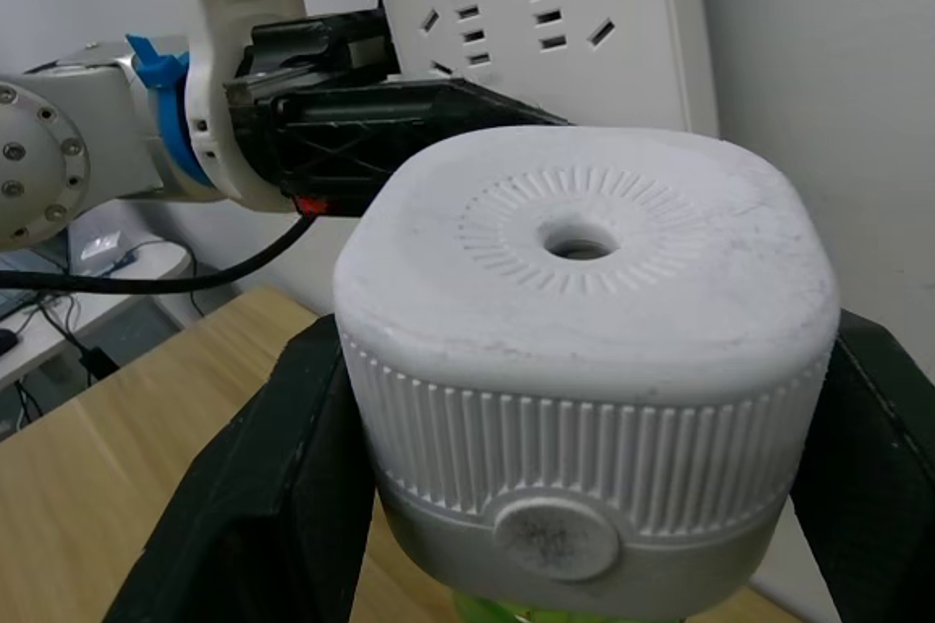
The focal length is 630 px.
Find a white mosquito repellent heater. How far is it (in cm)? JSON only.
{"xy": [581, 296], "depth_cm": 6.6}
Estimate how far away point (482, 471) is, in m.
0.065
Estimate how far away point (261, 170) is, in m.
0.178
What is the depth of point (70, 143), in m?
0.198
